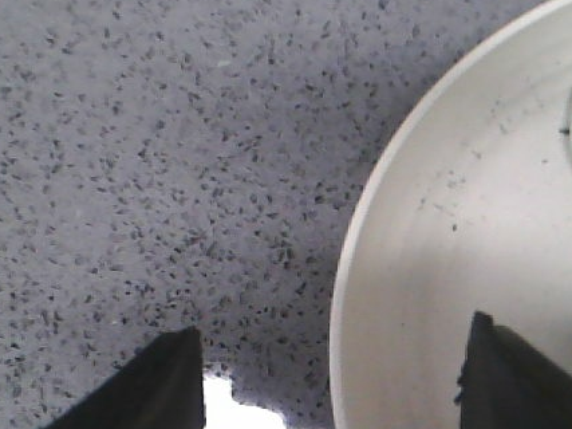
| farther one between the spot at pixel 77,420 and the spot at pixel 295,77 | The spot at pixel 295,77. |
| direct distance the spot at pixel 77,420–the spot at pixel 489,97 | 14.0cm. |
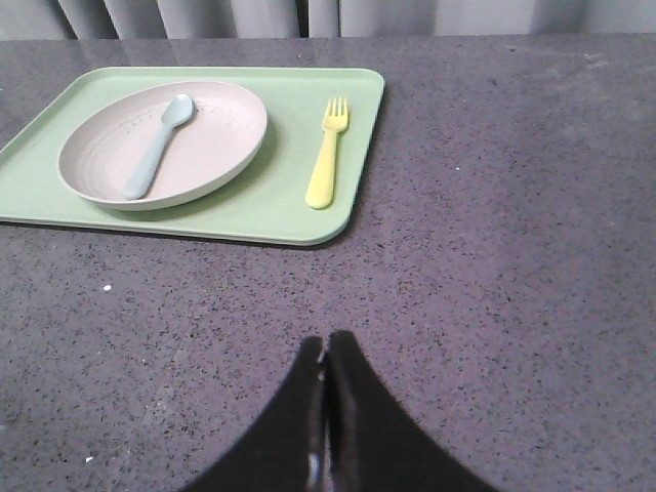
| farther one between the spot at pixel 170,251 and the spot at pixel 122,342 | The spot at pixel 170,251. |
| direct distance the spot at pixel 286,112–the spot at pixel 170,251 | 20.7cm. |
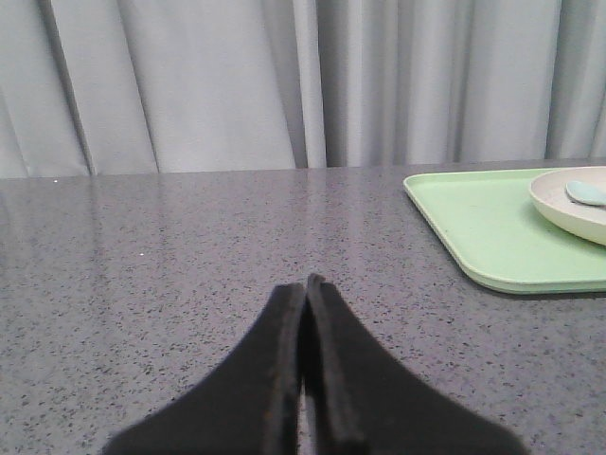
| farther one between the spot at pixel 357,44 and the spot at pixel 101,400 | The spot at pixel 357,44. |
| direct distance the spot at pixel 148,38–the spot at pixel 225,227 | 30.8cm. |
